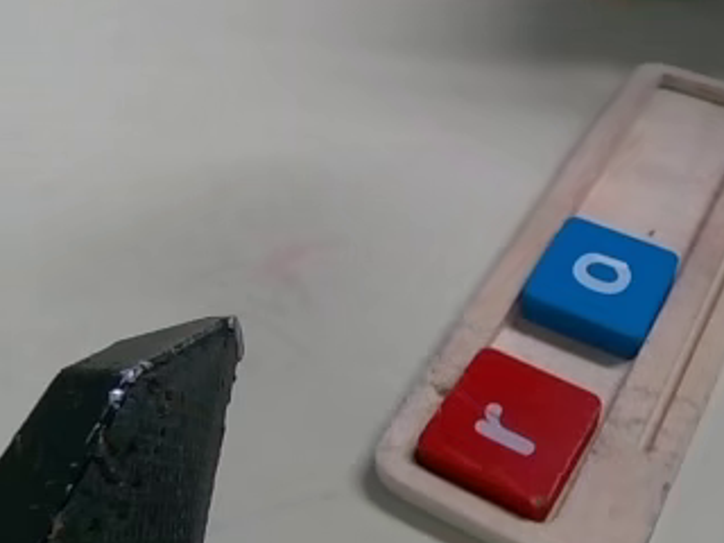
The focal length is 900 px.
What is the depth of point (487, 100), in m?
0.292
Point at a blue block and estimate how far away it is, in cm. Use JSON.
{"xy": [596, 288], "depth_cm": 23.0}
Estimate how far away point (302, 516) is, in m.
0.194
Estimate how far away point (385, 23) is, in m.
0.321
